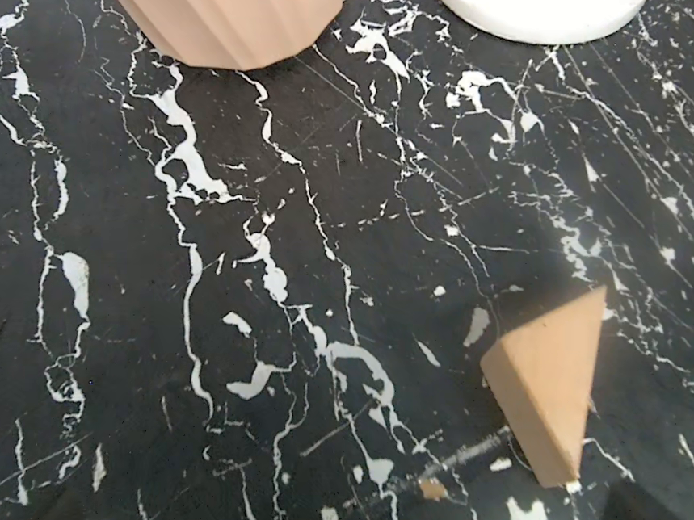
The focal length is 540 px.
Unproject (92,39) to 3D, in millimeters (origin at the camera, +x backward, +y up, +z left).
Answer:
(-250, 99, 121)

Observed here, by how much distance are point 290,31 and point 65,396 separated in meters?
0.154

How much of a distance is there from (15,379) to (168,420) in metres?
0.056

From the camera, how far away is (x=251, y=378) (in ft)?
0.631

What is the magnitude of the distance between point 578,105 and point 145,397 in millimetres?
207

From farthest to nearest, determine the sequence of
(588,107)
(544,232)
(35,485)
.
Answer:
(588,107) > (544,232) > (35,485)

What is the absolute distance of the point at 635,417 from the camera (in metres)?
0.188

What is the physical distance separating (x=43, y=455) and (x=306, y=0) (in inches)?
7.05

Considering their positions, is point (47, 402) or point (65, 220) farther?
point (65, 220)

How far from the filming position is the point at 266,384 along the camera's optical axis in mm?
192

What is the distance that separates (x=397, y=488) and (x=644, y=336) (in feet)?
0.332

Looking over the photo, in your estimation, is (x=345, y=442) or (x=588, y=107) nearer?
(x=345, y=442)

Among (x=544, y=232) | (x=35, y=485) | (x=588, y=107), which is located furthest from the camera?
(x=588, y=107)

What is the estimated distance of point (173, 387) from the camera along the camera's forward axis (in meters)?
0.191

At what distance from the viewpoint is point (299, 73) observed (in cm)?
24.2

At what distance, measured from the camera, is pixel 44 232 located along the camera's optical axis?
212 mm

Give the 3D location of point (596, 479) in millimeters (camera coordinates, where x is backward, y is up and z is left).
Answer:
(-181, -64, -80)

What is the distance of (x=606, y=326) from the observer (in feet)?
0.654

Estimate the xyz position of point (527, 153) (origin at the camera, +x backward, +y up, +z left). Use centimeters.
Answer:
(-22.7, 4.3, -7.6)

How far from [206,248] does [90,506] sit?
8.7 centimetres

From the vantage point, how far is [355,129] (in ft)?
0.757

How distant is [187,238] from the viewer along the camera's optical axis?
211 mm
